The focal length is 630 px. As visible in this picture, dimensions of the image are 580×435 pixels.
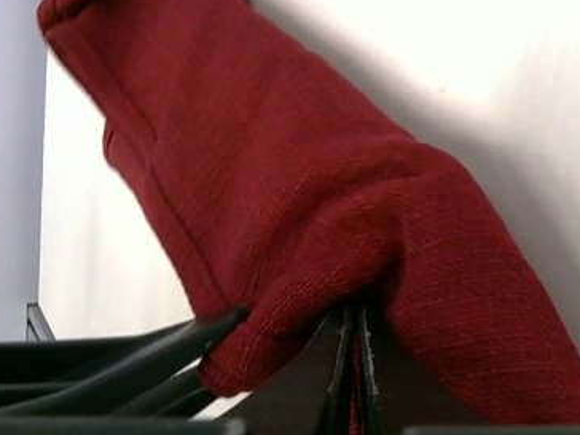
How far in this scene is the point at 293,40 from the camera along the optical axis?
0.184 metres

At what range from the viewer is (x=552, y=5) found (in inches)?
4.77

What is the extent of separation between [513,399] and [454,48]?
80 mm

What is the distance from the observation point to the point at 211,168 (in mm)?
181

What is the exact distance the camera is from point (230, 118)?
18.1 cm

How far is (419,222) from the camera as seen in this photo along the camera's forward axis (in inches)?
5.19

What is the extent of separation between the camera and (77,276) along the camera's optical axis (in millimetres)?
442

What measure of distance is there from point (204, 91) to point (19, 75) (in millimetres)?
398

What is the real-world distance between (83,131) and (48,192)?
11.3 centimetres

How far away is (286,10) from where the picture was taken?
20.7 centimetres

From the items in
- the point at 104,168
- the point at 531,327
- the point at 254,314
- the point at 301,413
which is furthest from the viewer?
the point at 104,168

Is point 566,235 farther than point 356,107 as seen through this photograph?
No

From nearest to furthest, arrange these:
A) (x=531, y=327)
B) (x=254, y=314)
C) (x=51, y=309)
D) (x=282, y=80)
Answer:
(x=531, y=327), (x=254, y=314), (x=282, y=80), (x=51, y=309)

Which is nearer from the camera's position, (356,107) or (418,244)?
(418,244)

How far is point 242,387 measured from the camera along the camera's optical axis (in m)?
0.139

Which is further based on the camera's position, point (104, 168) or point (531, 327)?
point (104, 168)

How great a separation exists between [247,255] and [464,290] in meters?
0.059

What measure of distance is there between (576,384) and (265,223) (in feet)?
0.268

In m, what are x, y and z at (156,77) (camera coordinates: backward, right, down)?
(-0.211, -0.042, -0.045)

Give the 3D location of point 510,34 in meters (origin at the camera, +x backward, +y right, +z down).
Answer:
(-0.130, 0.047, -0.039)

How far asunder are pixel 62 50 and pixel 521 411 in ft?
0.652

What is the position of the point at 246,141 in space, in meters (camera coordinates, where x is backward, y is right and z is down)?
(-0.175, -0.012, -0.021)

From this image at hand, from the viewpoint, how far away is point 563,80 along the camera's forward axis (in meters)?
0.119
